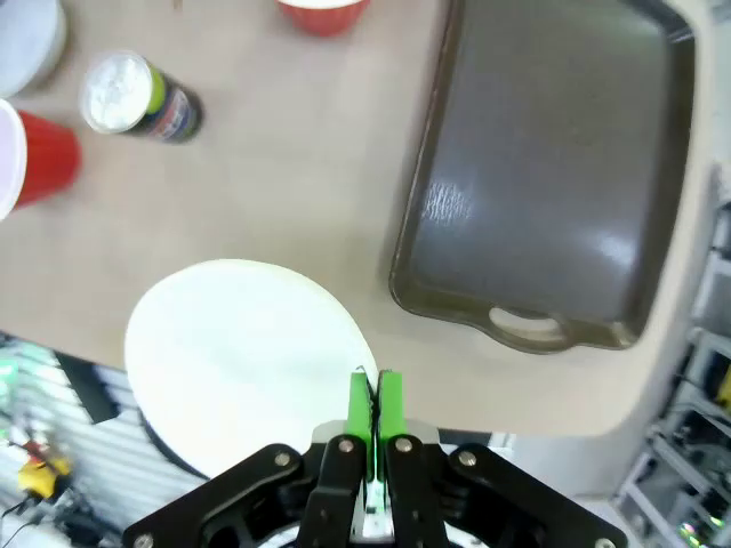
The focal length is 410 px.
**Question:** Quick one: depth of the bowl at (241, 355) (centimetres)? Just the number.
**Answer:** 15.8

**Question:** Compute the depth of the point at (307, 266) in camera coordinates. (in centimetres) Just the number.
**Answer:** 35.2

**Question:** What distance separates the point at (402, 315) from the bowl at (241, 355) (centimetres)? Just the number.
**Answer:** 22.8

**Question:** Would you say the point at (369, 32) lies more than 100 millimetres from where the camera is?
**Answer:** yes

